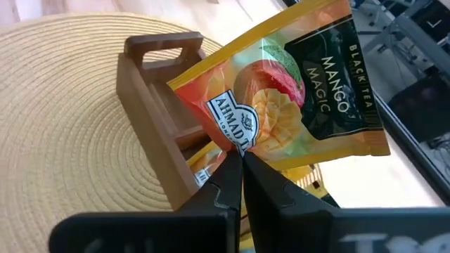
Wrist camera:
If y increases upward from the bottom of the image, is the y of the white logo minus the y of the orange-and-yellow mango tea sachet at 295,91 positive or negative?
Negative
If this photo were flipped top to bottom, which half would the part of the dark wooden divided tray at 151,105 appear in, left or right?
Left
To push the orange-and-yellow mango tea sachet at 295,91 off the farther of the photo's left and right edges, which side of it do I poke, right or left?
Right
